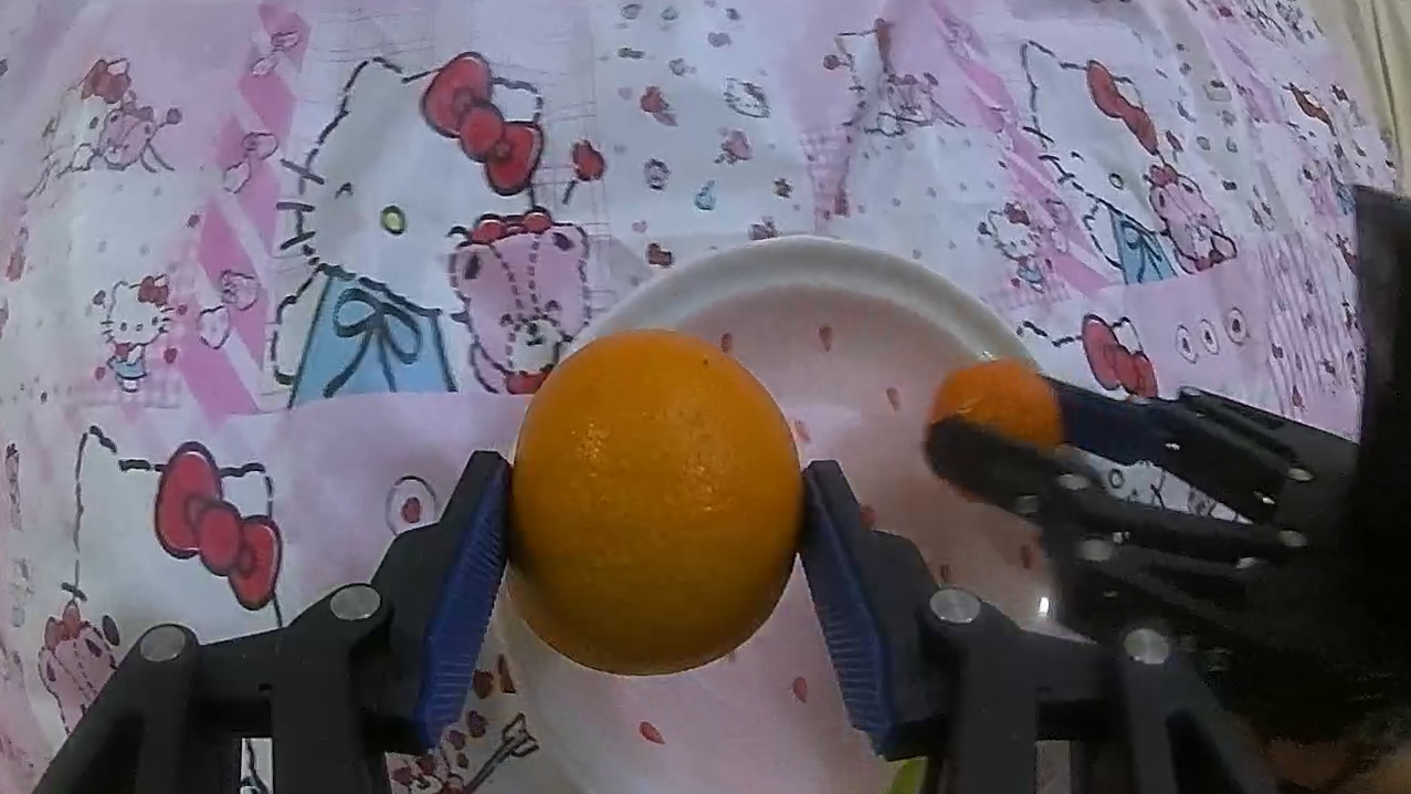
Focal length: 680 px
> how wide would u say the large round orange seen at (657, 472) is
46 mm.
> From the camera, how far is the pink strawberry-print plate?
163 mm.
